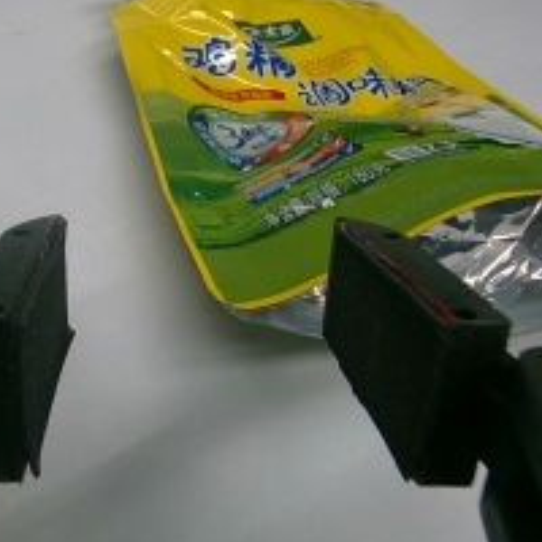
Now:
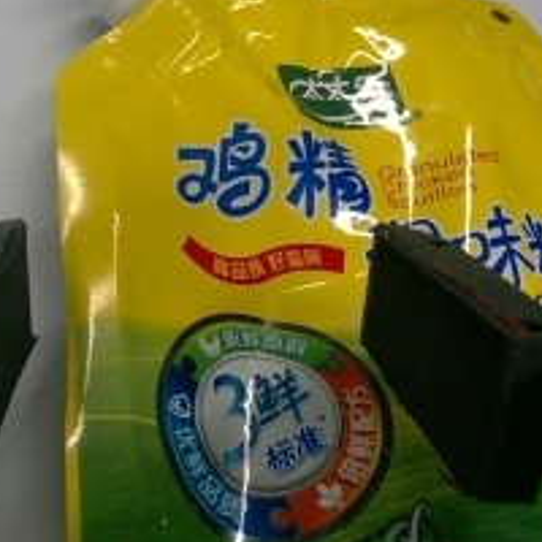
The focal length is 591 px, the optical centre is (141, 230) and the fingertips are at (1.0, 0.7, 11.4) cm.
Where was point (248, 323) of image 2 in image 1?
[233, 112]
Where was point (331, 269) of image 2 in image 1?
[278, 99]
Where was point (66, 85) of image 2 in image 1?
[114, 20]
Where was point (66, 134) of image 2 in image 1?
[119, 38]
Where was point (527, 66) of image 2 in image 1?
[385, 20]
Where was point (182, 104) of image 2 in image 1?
[181, 30]
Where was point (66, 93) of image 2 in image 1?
[115, 22]
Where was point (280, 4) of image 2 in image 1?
out of view
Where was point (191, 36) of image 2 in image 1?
[182, 3]
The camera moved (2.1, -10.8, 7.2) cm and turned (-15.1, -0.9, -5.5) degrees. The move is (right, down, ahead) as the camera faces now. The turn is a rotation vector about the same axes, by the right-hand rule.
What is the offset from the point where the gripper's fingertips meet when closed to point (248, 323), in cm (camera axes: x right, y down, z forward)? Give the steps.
Same point in image 1: (233, 112)
Lens distortion: small
With the camera's turn undone = (233, 112) rotated by (15.1, 0.9, 5.5) degrees = (271, -52)
Disparity in y = -52 - 323 = -375 px
Pixels from centre = -52 - 230 = -282 px
Depth = (focal length * move down - pixels from centre * move ahead) / disparity = (591 * (-10.8) - (-282) * 7.2) / (-375) = (-6382.8 - (-2030.4)) / (-375) = -4352.4 / (-375) = 11.6 cm
Right of the camera = (x - centre x) * depth / focal length = (248 - 141) * 11.6 / 591 = 2.1 cm
Down from the camera = (y - centre y) * depth / focal length = (323 - 230) * 11.6 / 591 = 1.8 cm
Offset = (right, down, depth) - fingertips = (2.1, 1.8, 11.6) - (1.0, 0.7, 11.4) = (1.1, 1.1, 0.2) cm
Is that point where the fingertips would close? maybe
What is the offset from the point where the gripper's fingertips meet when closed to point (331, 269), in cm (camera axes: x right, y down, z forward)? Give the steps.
Same point in image 1: (278, 99)
Lens distortion: small
With the camera's turn undone = (278, 99) rotated by (15.1, 0.9, 5.5) degrees = (323, -63)
Disparity in y = -63 - 269 = -332 px
Pixels from centre = -63 - 230 = -293 px
Depth = (focal length * move down - pixels from centre * move ahead) / disparity = (591 * (-10.8) - (-293) * 7.2) / (-332) = (-6382.8 - (-2109.6)) / (-332) = -4273.2 / (-332) = 12.9 cm
Right of the camera = (x - centre x) * depth / focal length = (331 - 141) * 12.9 / 591 = 4.1 cm
Down from the camera = (y - centre y) * depth / focal length = (269 - 230) * 12.9 / 591 = 0.9 cm
Offset = (right, down, depth) - fingertips = (4.1, 0.9, 12.9) - (1.0, 0.7, 11.4) = (3.1, 0.2, 1.5) cm
Is that point where the fingertips would close? maybe
